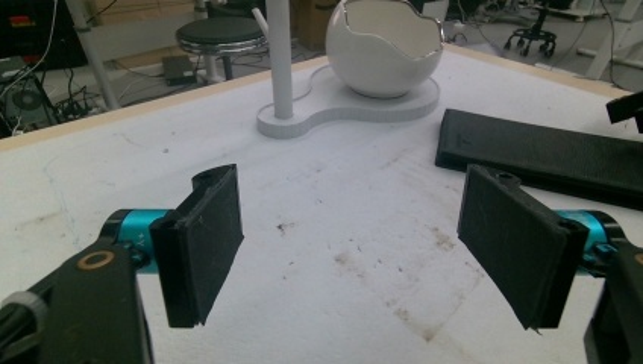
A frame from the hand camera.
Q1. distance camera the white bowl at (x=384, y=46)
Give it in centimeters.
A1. About 32.8 cm

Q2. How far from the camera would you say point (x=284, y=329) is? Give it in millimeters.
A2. About 181 mm

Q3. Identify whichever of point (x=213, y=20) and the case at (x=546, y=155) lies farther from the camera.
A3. Point (x=213, y=20)

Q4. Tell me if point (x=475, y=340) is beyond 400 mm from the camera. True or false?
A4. False

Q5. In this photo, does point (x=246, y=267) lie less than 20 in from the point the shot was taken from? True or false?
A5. True

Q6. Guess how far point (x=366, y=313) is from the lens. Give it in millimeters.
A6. About 190 mm

